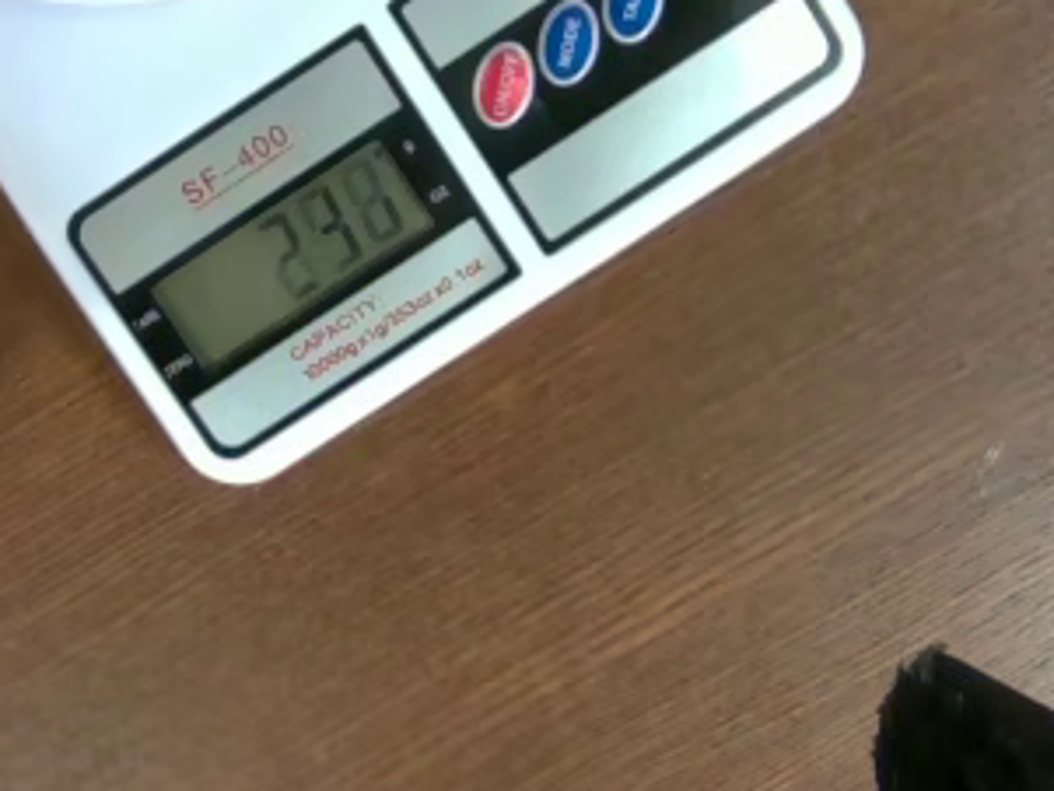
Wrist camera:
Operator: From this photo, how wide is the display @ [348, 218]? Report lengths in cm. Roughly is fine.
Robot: 2 centimetres
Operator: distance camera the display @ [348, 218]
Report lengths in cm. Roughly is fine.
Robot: 21 centimetres
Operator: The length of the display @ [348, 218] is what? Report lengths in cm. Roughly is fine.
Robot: 5 centimetres
